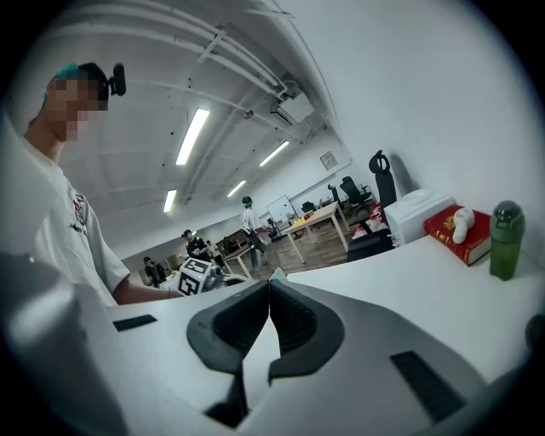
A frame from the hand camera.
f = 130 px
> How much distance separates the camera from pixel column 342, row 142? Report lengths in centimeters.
The camera is 336.8 cm from pixel column 342, row 142.
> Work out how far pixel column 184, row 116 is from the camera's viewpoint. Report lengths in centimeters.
Depth: 190.8 cm.
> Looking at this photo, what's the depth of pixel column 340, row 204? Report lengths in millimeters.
It's about 3732 mm away.
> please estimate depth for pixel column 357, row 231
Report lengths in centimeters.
Around 145.5 cm.
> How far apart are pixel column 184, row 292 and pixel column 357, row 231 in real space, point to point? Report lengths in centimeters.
Just about 178.1 cm.
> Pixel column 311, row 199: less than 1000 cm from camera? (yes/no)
Yes
